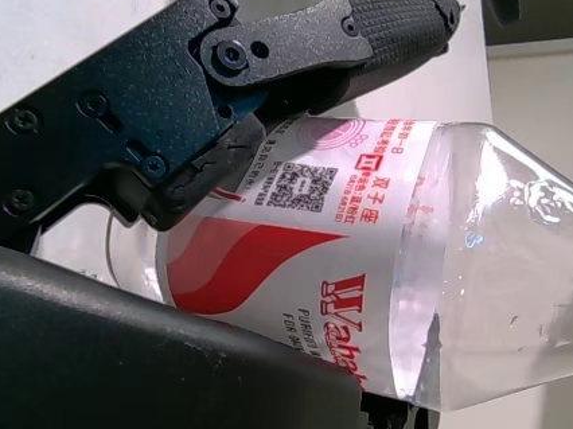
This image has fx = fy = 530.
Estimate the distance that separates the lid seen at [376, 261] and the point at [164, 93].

no lid visible

